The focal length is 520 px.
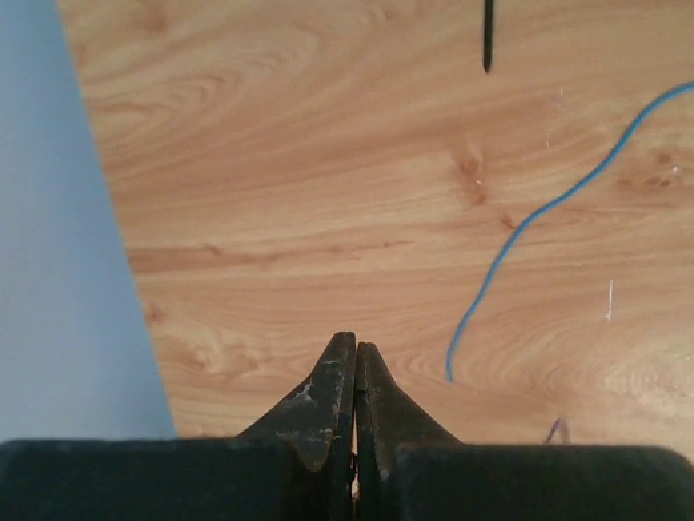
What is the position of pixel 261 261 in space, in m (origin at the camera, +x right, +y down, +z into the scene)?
(-0.062, 0.001, 0.383)

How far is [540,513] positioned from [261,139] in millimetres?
346

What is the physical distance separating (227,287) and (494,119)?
0.237 m

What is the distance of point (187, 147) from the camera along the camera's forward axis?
0.394 m

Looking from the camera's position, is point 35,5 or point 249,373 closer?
point 249,373

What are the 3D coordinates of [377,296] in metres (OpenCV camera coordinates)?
(0.020, 0.024, 0.338)

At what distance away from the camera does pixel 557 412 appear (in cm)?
29.3

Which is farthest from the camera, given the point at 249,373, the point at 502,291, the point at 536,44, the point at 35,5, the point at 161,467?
the point at 35,5

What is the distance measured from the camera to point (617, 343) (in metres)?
0.267

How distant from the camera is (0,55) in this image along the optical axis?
0.426 m

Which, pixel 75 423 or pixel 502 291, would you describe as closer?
pixel 502 291

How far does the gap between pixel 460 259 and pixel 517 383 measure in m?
0.081

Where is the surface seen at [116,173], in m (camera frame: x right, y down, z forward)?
(-0.195, -0.073, 0.445)

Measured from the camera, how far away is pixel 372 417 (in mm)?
88

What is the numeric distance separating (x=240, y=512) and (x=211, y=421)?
465 mm

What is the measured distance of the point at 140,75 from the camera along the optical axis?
40.1 centimetres

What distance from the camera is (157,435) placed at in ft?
1.698

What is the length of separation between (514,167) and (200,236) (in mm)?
247

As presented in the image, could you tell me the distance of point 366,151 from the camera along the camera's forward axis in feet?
1.038

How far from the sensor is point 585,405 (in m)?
0.283

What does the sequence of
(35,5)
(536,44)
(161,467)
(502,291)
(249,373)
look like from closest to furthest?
(161,467), (536,44), (502,291), (249,373), (35,5)

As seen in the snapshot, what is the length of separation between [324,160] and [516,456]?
31.1cm
